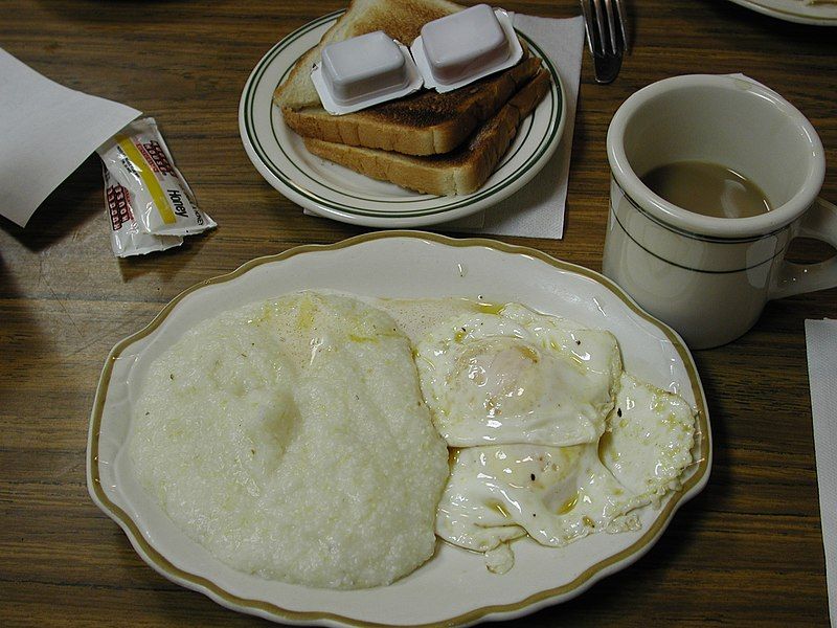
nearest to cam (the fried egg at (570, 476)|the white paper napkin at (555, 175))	The fried egg
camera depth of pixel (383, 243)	24 inches
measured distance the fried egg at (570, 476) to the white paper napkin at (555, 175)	8 inches
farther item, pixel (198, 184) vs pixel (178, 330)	Pixel (198, 184)
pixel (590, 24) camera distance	29 inches
